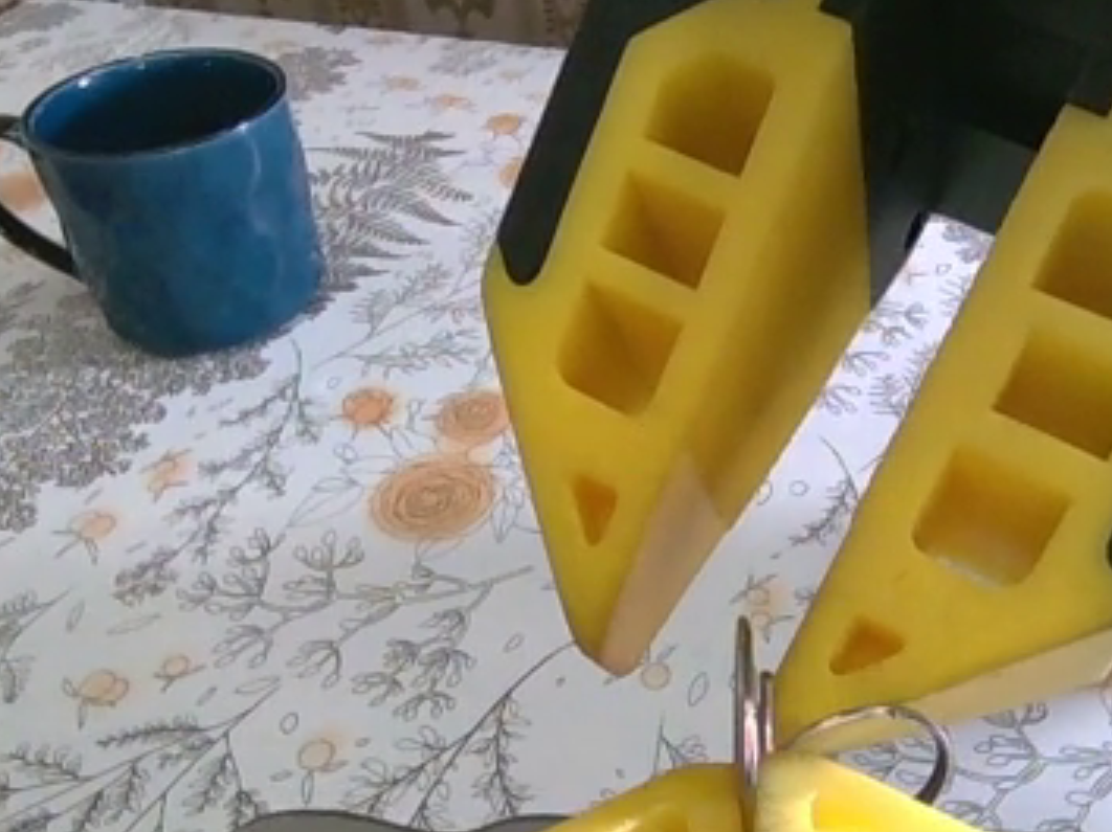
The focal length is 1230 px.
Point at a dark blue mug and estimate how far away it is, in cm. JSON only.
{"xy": [171, 167], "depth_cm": 39.8}
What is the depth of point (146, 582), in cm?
36.2
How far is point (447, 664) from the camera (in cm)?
33.7
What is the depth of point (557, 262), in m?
0.116
